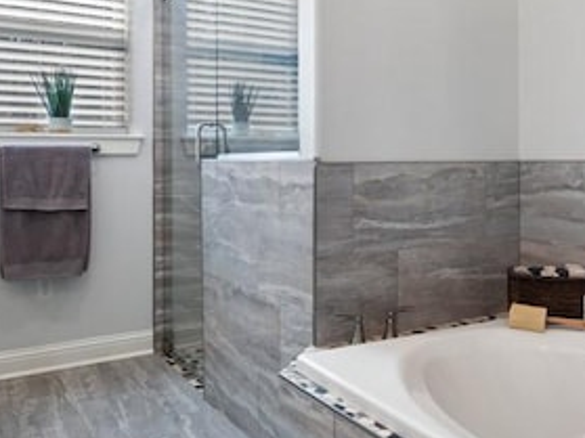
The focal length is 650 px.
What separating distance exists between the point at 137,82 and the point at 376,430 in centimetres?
261

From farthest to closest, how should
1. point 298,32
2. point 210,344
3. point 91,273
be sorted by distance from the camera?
1. point 91,273
2. point 210,344
3. point 298,32

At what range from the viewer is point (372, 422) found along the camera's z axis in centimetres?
145

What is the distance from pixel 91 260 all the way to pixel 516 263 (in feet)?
7.26

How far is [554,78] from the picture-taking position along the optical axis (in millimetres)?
2101

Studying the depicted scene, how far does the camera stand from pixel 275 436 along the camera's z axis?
7.82 feet

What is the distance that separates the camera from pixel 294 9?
2.13 meters

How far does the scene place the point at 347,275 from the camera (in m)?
1.99

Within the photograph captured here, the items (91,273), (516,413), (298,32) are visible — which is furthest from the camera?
(91,273)

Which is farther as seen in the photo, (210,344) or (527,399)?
(210,344)

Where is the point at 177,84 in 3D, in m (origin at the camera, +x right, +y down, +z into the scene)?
(-0.59, -0.71, 3.43)

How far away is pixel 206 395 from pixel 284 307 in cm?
98

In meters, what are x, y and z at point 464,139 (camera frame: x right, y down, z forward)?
(0.60, -0.27, 2.16)

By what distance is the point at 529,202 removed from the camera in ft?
7.30

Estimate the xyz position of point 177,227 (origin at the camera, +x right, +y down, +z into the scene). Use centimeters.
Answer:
(-59, 3, 355)

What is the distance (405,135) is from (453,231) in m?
0.37

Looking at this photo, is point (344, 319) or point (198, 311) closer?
point (344, 319)

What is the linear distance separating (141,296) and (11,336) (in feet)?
2.02

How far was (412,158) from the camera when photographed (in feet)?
6.81

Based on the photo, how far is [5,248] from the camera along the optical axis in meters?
3.28

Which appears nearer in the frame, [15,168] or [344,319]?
[344,319]

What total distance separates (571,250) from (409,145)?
0.65m

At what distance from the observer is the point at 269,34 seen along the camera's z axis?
8.01 feet
